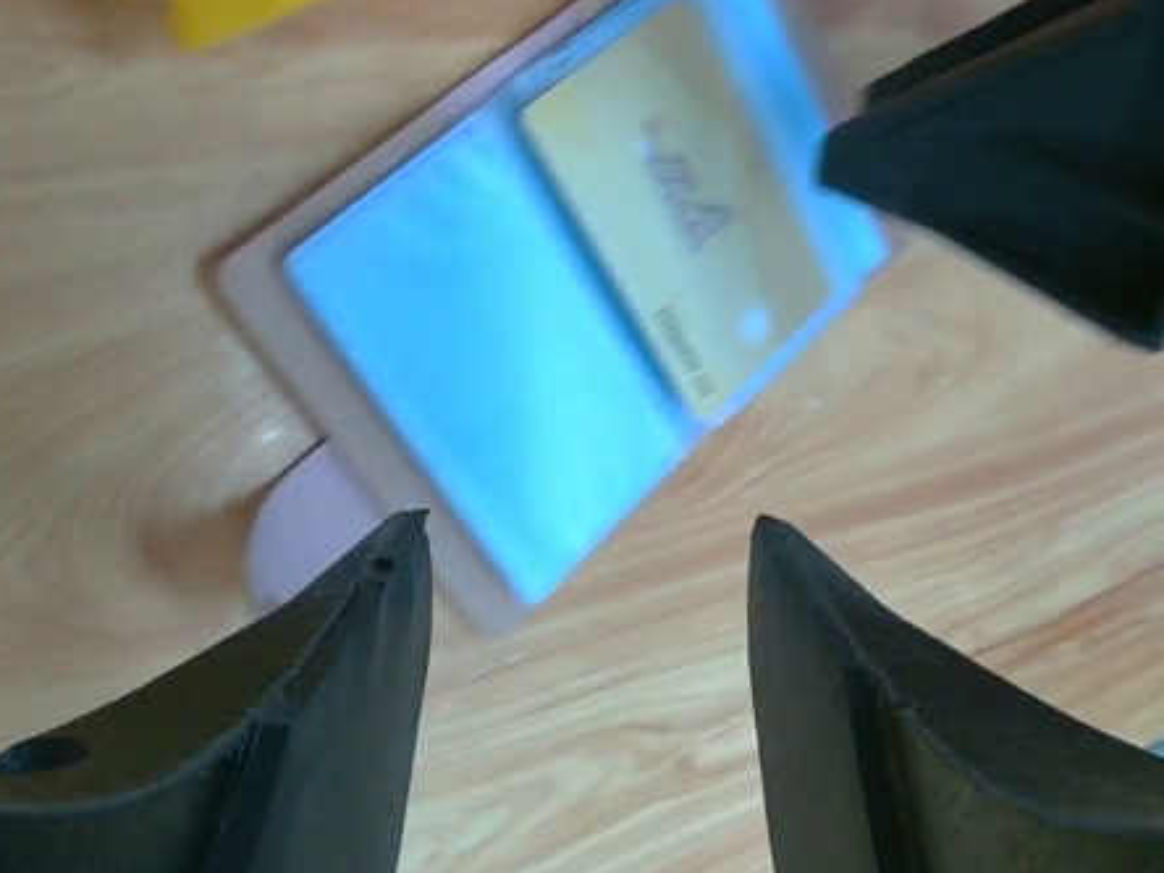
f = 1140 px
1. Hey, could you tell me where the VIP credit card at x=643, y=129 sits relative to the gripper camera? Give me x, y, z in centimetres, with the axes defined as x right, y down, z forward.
(1.1, -6.3, 25.9)
